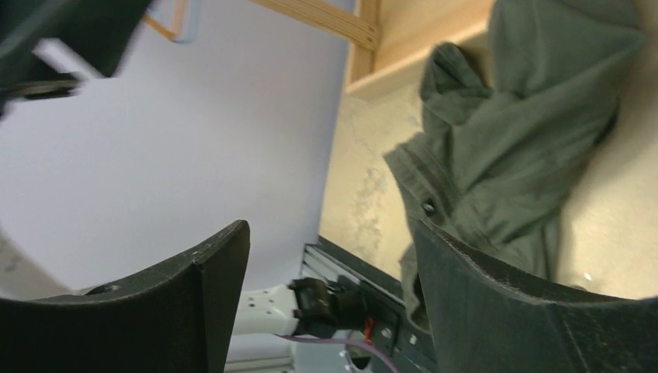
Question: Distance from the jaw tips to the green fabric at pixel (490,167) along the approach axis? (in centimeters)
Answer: 14.9 centimeters more.

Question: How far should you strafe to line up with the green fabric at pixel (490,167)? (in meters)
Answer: I'd say 0.158 meters to the right.

